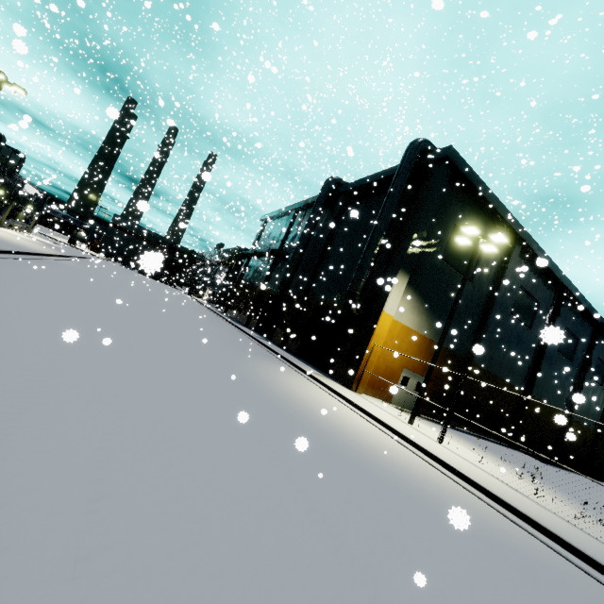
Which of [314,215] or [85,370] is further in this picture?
[314,215]

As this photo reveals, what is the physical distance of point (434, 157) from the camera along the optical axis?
61.7ft

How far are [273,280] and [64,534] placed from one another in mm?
32218

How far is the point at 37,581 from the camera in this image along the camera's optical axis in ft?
6.64

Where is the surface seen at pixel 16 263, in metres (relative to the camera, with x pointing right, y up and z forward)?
(-12.89, 1.73, 13.63)

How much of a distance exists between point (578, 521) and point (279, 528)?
442 inches

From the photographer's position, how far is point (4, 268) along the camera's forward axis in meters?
11.5

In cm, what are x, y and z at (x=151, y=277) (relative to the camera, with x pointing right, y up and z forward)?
(-3184, 509, 6388)

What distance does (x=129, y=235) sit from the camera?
79.1 meters

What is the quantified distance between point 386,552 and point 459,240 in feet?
50.6

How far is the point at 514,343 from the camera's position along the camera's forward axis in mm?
25875

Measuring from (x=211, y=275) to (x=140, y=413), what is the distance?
58118mm

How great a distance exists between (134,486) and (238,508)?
121 cm

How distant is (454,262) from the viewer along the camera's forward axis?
21.1m

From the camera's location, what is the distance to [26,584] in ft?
6.52

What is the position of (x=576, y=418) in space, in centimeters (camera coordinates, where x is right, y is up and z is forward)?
(3072, -1306, 3384)

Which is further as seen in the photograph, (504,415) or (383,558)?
(504,415)

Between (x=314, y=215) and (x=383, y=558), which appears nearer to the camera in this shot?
(x=383, y=558)

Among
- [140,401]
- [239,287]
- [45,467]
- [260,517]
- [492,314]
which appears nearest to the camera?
[45,467]

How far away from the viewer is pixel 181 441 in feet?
15.0

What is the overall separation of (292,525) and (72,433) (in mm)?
2905

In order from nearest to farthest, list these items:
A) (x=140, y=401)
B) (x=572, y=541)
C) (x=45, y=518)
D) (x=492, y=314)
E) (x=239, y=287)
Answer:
(x=45, y=518)
(x=140, y=401)
(x=572, y=541)
(x=492, y=314)
(x=239, y=287)

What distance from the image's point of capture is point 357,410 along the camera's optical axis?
1319 cm
